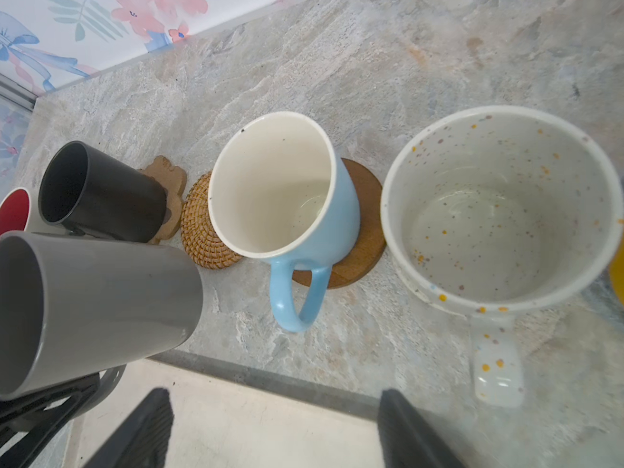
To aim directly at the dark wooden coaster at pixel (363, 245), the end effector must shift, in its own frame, down.
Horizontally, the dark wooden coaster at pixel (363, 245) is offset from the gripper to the right.
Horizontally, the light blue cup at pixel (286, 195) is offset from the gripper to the right.
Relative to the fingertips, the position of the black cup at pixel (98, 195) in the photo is higher.
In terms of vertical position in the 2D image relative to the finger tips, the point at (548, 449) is further down.
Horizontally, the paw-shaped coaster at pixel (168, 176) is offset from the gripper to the left.
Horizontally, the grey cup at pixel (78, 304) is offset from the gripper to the left.
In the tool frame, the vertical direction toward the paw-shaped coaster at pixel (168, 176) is down.
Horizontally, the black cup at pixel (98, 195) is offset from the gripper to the left.
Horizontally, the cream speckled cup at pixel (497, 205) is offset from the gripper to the right.
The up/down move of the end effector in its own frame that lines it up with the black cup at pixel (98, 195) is 2.6 cm down.
